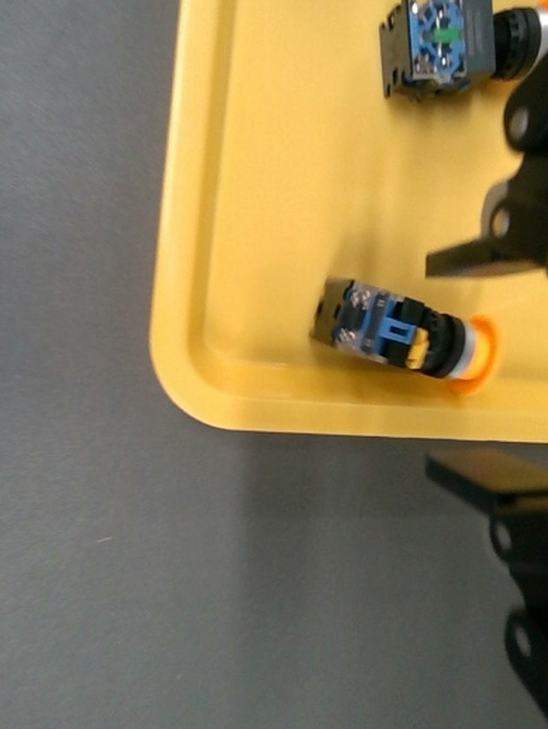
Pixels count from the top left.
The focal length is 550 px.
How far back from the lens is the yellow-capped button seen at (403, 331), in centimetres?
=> 22.3
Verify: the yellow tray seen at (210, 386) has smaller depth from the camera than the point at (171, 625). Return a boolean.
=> true
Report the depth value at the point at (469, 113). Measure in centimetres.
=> 25.5
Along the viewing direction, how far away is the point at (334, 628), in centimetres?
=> 28.6
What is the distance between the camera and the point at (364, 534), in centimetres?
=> 28.1
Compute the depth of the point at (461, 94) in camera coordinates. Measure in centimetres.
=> 25.2
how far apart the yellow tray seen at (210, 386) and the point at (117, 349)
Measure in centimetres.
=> 4.9
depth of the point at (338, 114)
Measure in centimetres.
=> 24.2
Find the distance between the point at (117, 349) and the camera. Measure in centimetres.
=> 23.9
